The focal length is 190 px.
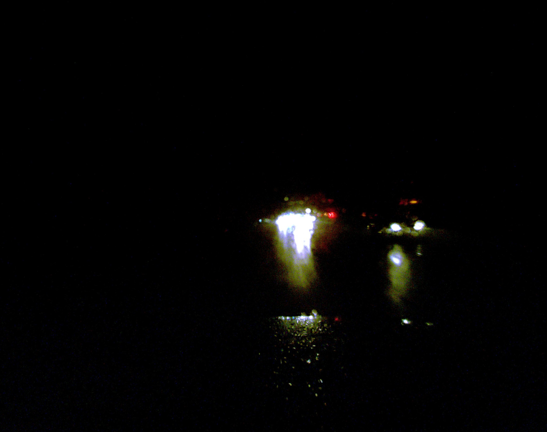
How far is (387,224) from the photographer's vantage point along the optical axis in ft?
41.2

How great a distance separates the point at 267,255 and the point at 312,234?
29.4ft

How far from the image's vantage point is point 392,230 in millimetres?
12374

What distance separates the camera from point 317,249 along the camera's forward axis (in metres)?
9.17

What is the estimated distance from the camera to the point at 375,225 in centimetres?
1277

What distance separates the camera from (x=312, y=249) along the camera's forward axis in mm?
9256

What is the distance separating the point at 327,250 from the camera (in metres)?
9.05

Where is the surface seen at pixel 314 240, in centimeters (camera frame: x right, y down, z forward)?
(262, 147, 1258)

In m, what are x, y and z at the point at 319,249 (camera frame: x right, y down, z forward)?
(2.13, 1.51, 9.13)

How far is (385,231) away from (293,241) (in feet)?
19.7

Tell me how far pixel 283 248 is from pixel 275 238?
165 inches

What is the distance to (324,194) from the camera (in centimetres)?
5683

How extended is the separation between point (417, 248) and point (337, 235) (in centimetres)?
660

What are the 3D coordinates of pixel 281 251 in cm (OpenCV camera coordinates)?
(34, 157, 915)

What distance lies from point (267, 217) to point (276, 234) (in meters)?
59.8

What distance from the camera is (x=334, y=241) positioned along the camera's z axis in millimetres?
11733

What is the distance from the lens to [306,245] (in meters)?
10.6
